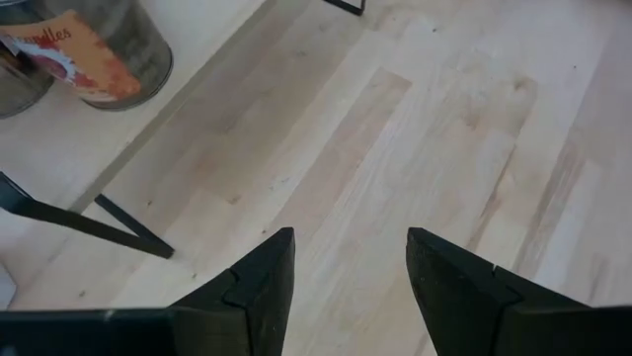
Looking down the gripper's axis, how far ahead of the tips is the labelled silvery holder at (94, 54)? (in centimeters) Digits only. Answer: 10.6
Q: in the tool frame, how should the end effector translate to align with the labelled silvery holder at (94, 54)? (in centimeters) Digits only. Use signs: + is right and up. Answer: -14.4, 6.2
